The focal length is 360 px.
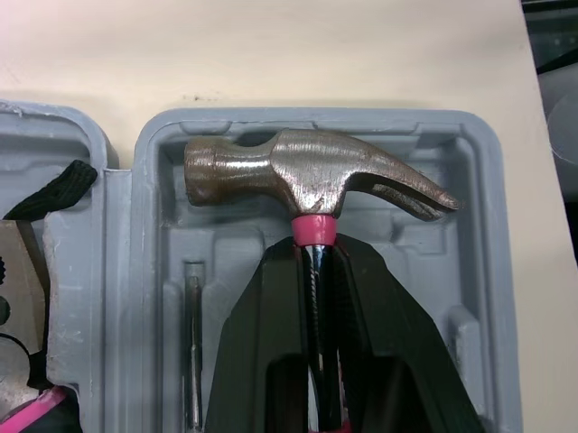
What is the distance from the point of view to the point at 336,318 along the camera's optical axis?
0.085 meters

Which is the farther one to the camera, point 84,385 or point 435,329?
point 84,385

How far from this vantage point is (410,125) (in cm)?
11.3

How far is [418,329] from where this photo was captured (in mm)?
64

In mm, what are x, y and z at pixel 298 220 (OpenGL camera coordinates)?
(3, -1, -95)

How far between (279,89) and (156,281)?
83 millimetres

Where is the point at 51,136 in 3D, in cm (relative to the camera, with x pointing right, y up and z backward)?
(-7.9, 2.7, -11.6)

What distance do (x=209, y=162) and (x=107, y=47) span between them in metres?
0.080

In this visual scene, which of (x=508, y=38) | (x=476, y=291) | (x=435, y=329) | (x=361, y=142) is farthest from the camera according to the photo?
(x=508, y=38)

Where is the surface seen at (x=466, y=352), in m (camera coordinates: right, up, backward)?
(0.060, -0.045, -0.115)

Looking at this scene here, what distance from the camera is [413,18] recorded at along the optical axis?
137 mm

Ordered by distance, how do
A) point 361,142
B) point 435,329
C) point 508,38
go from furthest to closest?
point 508,38
point 361,142
point 435,329

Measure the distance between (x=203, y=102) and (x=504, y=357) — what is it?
0.139 m

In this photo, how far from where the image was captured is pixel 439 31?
0.137 m

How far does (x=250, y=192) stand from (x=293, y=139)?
0.75 inches

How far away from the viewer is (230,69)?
13.4cm

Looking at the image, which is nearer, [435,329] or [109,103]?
[435,329]

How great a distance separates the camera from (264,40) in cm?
13.5

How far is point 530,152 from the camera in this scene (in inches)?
5.21

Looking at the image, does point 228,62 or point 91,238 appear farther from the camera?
point 228,62

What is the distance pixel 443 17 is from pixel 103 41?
13.5 centimetres

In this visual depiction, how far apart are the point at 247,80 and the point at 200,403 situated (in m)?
0.114

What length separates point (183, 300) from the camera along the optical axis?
0.367 feet
